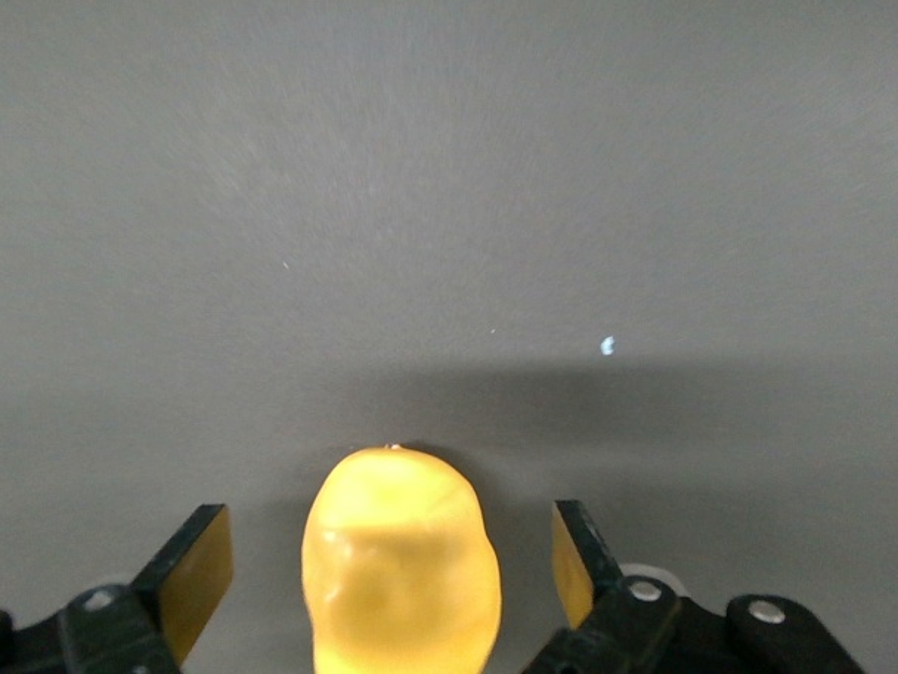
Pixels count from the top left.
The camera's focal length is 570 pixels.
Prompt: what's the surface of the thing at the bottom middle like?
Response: it's smooth and shiny with some soft dents and lumps.

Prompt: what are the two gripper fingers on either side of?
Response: a lumpy yellow object

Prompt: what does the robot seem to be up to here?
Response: it looks like the gripper is lining up to grab an object.

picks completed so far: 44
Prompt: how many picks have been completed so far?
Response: 44 picks

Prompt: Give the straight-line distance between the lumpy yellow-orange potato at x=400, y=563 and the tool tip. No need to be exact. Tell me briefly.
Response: The separation between the fingertips and the lumpy yellow-orange potato at x=400, y=563 measures 1 centimetre.

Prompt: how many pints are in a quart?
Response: 2 pints

